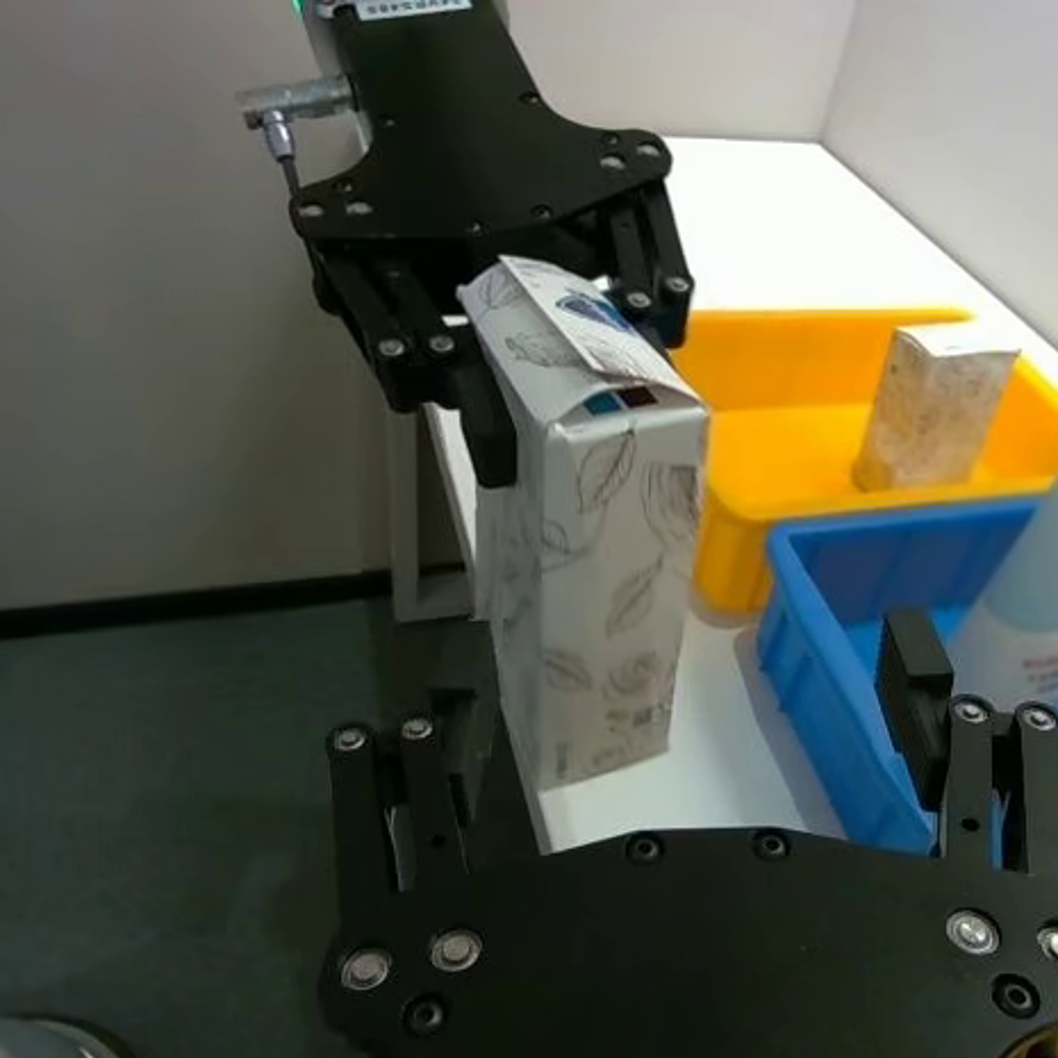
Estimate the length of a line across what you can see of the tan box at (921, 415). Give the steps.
Actual size ≈ 6.3 cm
Edges: (874, 402), (987, 435)
Apparent size = sqrt((987 - 874)^2 + (435 - 402)^2) = 118 px
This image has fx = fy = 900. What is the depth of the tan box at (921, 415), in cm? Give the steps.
Depth = focal length * actual size / apparent size = 900 * 6.3 / 118 = 48.1 cm
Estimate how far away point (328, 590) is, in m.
1.293
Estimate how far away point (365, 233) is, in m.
0.195
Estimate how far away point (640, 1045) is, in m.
0.099
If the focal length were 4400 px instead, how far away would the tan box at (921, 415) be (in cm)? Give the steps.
Depth = focal length * actual size / apparent size = 4400 * 6.3 / 118 = 234.9 cm
